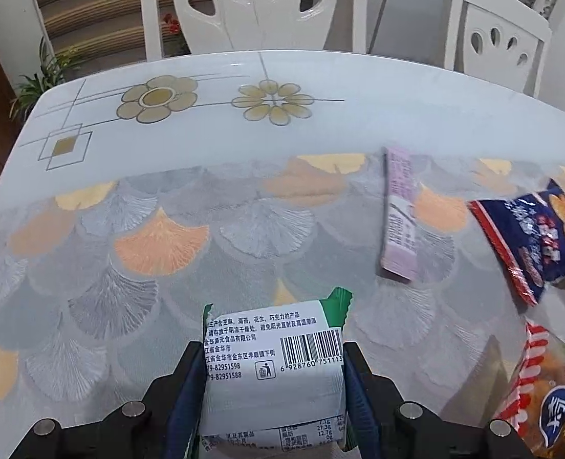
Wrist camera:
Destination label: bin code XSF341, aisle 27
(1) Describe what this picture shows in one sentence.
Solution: A dark gripper reaches toward a green-and-white packet on a table with a scallop-patterned cover, with other packets to the right, a slim pinkish-purple item further back, and white chairs behind.
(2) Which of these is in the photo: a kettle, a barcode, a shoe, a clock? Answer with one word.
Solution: Barcode
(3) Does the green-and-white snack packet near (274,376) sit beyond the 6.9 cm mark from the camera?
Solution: Yep
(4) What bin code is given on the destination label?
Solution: The bin code is XSF341.
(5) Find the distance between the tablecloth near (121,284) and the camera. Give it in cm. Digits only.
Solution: 15.9
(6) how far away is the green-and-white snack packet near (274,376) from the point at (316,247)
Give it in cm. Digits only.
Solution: 10.3
